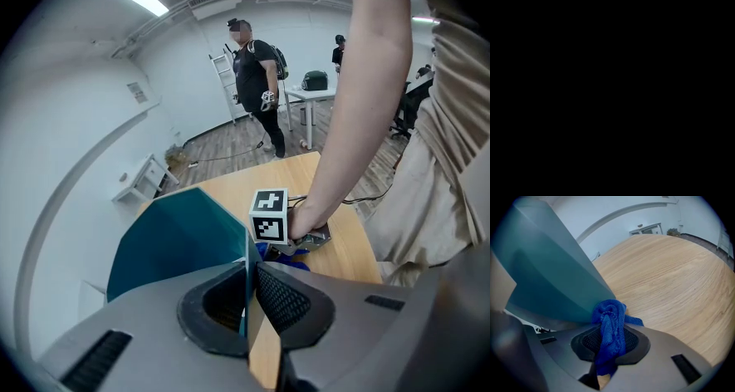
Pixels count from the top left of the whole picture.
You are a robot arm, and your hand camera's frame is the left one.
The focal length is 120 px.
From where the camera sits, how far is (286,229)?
7.61 inches

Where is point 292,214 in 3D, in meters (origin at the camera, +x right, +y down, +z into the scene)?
(0.092, 0.034, 0.230)

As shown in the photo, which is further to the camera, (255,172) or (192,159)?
(192,159)

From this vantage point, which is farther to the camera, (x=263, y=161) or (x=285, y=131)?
(x=285, y=131)

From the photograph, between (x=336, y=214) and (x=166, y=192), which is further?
(x=166, y=192)

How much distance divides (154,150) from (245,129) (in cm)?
218.9

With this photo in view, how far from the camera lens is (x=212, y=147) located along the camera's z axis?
2831mm

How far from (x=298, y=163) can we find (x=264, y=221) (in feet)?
1.477

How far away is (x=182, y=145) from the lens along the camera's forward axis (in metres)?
3.590

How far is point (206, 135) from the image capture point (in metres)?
3.532

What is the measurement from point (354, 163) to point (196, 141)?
4.062m

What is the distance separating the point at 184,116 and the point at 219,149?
1.861 metres

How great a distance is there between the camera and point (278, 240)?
0.688 feet

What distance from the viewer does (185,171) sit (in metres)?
2.573

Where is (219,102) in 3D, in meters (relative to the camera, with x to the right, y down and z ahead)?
(-0.716, -2.590, 2.986)

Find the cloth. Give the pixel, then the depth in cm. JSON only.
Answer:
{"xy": [278, 257], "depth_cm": 27.7}

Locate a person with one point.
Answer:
[256, 66]

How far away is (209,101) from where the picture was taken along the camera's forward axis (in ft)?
9.630

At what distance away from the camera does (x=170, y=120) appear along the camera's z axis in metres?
3.133

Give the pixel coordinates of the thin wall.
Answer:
(246, 267)
